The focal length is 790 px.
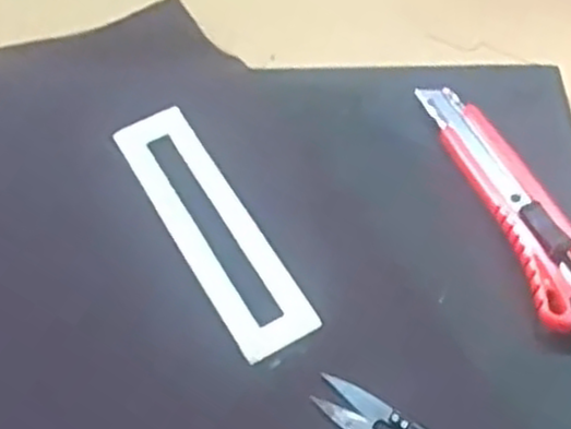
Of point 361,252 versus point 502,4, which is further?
point 502,4

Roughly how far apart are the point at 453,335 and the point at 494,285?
0.03 metres

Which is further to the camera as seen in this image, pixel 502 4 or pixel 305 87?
pixel 502 4

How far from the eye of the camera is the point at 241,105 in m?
0.47

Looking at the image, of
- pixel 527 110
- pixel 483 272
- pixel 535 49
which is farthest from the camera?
pixel 535 49

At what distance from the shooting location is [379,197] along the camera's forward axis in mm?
429

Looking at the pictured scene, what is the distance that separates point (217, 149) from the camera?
0.45 metres

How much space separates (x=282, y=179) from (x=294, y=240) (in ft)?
0.12

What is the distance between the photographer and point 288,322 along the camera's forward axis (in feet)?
1.29

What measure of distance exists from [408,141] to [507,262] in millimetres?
88

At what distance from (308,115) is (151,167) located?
0.315 ft

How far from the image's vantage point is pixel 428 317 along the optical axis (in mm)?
397

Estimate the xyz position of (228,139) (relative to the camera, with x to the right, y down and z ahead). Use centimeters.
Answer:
(-3.2, -4.3, 45.2)

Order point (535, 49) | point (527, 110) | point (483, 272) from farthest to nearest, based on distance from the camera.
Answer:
point (535, 49) > point (527, 110) > point (483, 272)

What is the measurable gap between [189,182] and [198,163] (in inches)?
0.55

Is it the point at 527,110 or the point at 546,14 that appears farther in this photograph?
the point at 546,14

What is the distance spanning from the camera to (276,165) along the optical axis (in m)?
0.44

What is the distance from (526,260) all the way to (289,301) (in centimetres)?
11.9

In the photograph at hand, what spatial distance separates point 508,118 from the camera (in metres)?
0.45

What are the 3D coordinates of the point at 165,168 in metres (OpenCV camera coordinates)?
(-0.067, -0.025, 0.437)

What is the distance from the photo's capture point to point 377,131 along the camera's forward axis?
449mm

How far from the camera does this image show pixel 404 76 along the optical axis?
467 millimetres

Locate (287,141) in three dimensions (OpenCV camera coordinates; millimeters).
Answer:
(1, -41, 450)
